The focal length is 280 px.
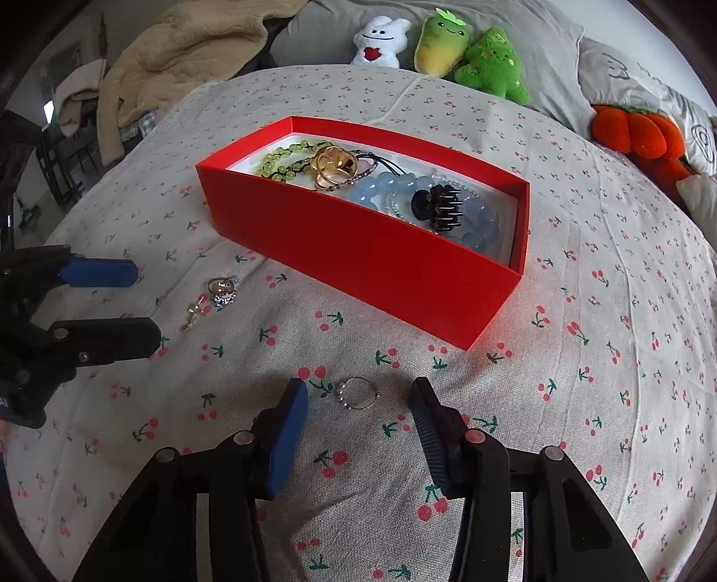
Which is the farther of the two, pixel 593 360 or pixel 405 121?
pixel 405 121

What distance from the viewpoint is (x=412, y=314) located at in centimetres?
12.7

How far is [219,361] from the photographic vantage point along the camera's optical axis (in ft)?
0.40

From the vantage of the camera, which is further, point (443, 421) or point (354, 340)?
point (354, 340)

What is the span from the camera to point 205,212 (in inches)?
6.84

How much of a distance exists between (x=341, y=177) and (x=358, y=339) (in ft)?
0.29

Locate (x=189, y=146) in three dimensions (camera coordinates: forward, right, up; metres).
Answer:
(0.262, -0.225, 0.223)

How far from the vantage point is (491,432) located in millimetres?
103

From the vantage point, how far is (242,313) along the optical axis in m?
0.14

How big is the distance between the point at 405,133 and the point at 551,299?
0.21 m

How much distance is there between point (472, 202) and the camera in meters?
0.13

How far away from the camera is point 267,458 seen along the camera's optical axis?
6.8cm

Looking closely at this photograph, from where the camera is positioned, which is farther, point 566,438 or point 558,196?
point 558,196

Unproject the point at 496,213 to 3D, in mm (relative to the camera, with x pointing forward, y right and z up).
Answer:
(125, 71, 53)

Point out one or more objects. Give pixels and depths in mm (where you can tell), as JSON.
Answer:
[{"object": "cherry-print cloth", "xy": [582, 403], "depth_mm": 105}, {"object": "red box", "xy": [371, 264], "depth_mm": 117}, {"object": "thin silver ring", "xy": [358, 394]}, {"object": "blue bead bracelet", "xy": [484, 223]}]

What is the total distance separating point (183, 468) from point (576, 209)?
348 mm

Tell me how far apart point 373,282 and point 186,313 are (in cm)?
10.6

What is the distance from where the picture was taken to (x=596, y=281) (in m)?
0.15
